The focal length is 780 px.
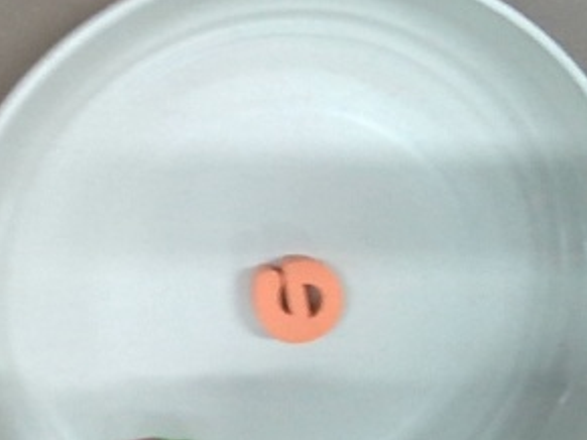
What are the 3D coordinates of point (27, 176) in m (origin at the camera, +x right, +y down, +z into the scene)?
(-0.072, -0.012, 0.205)

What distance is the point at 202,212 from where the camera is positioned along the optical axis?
0.225 metres

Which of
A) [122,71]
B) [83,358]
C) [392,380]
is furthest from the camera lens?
[392,380]

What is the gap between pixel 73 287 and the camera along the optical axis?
8.67 inches

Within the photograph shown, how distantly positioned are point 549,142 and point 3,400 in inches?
6.66

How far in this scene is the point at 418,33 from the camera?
8.46 inches

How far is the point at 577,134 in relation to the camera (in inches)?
8.81

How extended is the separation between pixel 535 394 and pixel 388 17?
0.402ft

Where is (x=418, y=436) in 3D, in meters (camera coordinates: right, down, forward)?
(0.038, 0.069, 0.256)

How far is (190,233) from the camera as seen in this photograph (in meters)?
0.226

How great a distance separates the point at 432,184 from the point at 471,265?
2.8 cm

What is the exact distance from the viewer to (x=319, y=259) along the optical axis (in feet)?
0.774

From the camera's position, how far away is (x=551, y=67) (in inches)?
8.45

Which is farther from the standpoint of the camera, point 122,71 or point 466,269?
point 466,269

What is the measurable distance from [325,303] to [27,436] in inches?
3.79

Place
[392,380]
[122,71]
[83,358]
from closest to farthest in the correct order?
[122,71]
[83,358]
[392,380]

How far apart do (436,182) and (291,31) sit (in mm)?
62

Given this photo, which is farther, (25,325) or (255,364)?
(255,364)

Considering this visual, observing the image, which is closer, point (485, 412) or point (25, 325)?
point (25, 325)

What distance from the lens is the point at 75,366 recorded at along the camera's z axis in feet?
0.738

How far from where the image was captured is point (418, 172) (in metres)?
0.235

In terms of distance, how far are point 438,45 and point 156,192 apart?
0.283 feet

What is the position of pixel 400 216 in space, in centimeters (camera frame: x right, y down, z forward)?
(3.0, -0.1, 23.8)
